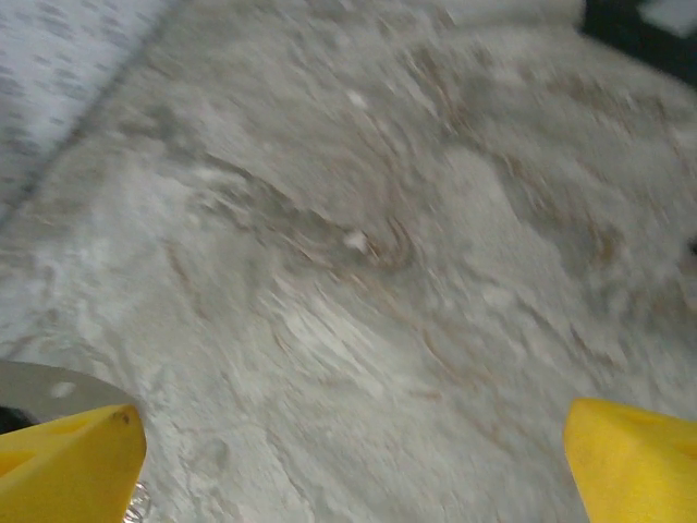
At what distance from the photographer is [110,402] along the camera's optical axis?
15.76 inches

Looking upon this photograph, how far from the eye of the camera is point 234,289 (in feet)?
1.355

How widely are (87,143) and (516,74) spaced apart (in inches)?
23.35

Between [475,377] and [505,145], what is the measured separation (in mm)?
207

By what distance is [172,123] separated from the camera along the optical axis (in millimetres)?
572

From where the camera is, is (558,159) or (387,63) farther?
(387,63)

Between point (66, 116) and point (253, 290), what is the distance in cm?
52.3

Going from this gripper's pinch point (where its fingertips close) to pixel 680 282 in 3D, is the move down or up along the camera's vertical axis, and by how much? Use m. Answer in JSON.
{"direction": "up", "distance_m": 0.021}

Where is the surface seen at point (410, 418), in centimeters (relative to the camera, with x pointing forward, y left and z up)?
(30.7, -4.3, -11.3)

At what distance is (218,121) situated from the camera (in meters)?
0.538

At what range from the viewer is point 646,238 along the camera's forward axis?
0.997 feet

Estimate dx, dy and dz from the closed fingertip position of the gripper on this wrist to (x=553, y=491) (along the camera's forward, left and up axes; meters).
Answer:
(0.166, -0.124, -0.106)

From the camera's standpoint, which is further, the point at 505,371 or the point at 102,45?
the point at 102,45

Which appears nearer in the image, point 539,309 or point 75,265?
point 539,309

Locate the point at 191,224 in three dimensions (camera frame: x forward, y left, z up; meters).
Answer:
(0.473, 0.177, 0.041)

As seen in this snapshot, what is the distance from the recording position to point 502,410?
0.946 feet

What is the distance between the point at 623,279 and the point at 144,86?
0.673 m

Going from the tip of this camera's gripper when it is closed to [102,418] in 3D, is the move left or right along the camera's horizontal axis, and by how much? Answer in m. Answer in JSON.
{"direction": "left", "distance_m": 0.050}

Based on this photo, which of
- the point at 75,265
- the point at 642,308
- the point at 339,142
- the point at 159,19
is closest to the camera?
the point at 642,308

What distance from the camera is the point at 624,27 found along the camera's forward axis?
14.01 inches

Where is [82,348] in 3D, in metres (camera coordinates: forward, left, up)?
(0.450, 0.286, -0.092)

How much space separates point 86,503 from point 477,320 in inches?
11.15

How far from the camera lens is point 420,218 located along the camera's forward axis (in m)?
0.376

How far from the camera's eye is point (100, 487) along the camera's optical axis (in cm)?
8.0

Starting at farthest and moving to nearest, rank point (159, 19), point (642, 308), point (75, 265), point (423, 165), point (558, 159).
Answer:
point (159, 19)
point (75, 265)
point (423, 165)
point (558, 159)
point (642, 308)

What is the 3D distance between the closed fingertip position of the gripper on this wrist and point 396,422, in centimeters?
23.2

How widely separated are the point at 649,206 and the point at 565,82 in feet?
0.475
